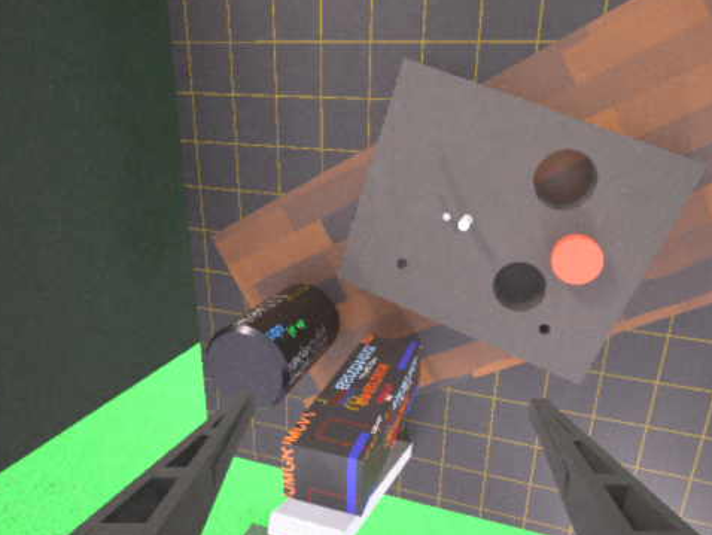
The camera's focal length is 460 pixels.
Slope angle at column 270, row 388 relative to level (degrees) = 0
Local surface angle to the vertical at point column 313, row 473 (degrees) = 90
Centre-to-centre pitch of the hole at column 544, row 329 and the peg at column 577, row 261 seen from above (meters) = 0.06
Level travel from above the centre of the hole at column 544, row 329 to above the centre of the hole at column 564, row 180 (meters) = 0.12
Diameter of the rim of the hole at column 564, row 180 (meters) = 0.04
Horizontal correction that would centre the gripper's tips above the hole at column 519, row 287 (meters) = 0.05
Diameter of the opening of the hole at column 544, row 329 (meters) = 0.01
